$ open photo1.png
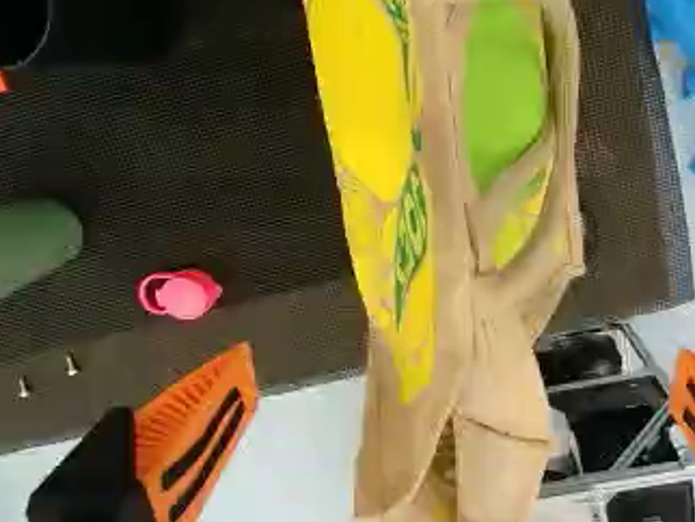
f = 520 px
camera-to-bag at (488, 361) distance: 258 mm
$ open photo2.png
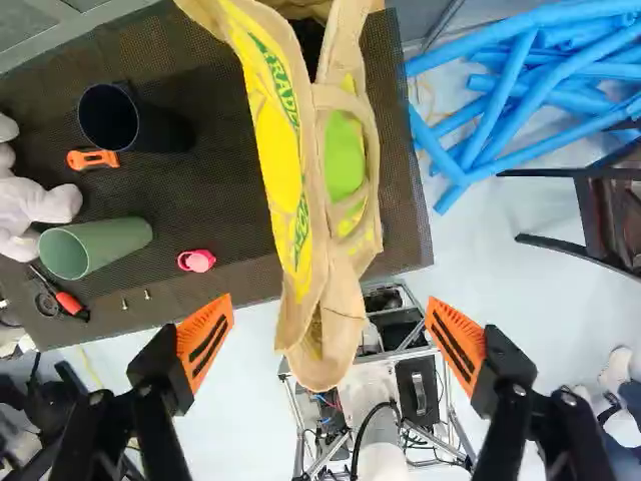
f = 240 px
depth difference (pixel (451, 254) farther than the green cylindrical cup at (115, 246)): 795 mm
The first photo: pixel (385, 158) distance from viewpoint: 379 mm
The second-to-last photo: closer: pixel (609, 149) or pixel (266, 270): pixel (609, 149)
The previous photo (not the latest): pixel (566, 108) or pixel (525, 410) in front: pixel (525, 410)
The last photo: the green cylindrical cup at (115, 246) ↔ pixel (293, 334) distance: 395 mm
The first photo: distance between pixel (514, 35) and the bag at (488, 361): 262 mm
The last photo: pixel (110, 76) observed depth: 446 mm
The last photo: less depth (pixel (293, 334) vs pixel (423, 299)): pixel (293, 334)
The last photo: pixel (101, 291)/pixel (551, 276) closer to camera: pixel (101, 291)
